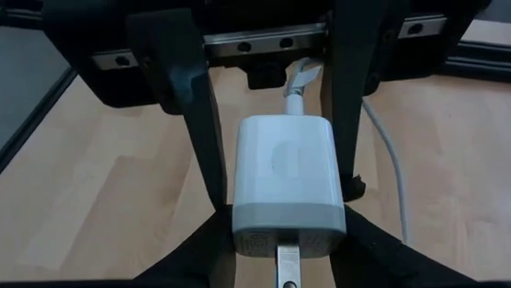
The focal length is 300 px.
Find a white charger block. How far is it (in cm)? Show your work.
Pixel: (288, 190)
Opposite edges: (234, 186), (340, 186)
Size in the image = 340 - 234 = 106 px
Actual size ~ 3.0 cm
Distance from the camera = focal length * actual size / size in the image = 300 * 3.0 / 106 = 8.5 cm
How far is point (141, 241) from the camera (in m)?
0.286
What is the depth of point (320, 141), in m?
0.090
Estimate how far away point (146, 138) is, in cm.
36.3
